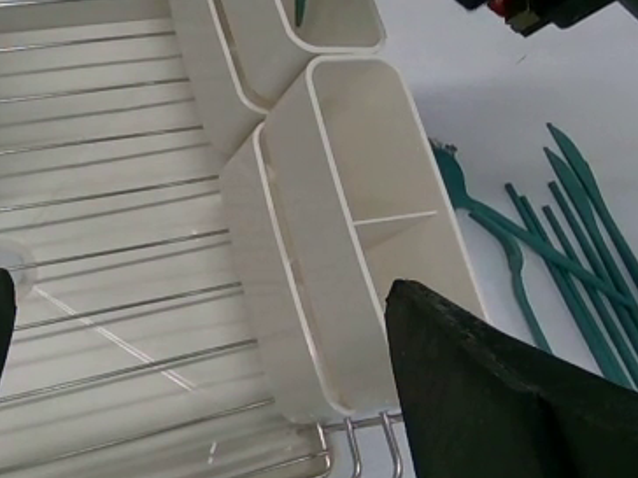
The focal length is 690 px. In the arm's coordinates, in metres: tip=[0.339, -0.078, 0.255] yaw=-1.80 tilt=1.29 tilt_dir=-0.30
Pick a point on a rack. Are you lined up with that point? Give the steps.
Rack: pixel (141, 442)
Going straight down, the gripper lands at: (112, 409)
Error right in the picture ≈ 0.015 m
Error up in the picture ≈ -0.015 m
Picture right, in the arm's axes = (cos(yaw), sin(yaw)) = (cos(-1.80), sin(-1.80)) = (-0.227, -0.974)
Picture up, in the arm's axes = (-sin(yaw), cos(yaw)) = (0.974, -0.227)
Move = error right × picture right + error up × picture up = 0.015 × (-0.227, -0.974) + (-0.015) × (0.974, -0.227) = (-0.018, -0.011) m
Target = tip + move = (0.339, -0.078) + (-0.018, -0.011) = (0.321, -0.089) m
Distance to move = √((-0.018)² + (-0.011)²) = 0.021 m
Lined up (within 0.02 m)? 0.021 ≥ 0.02, so no
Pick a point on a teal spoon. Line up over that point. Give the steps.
Teal spoon: pixel (593, 281)
Going straight down, the gripper lands at: (112, 409)
Error right in the picture ≈ 0.315 m
Error up in the picture ≈ 0.096 m
Picture right, in the arm's axes = (cos(yaw), sin(yaw)) = (cos(-1.80), sin(-1.80)) = (-0.227, -0.974)
Picture up, in the arm's axes = (-sin(yaw), cos(yaw)) = (0.974, -0.227)
Move = error right × picture right + error up × picture up = 0.315 × (-0.227, -0.974) + 0.096 × (0.974, -0.227) = (0.022, -0.329) m
Target = tip + move = (0.339, -0.078) + (0.022, -0.329) = (0.361, -0.407) m
Distance to move = √(0.022² + (-0.329)²) = 0.330 m
Lined up before the move (within 0.02 m)? 0.330 ≥ 0.02, so no
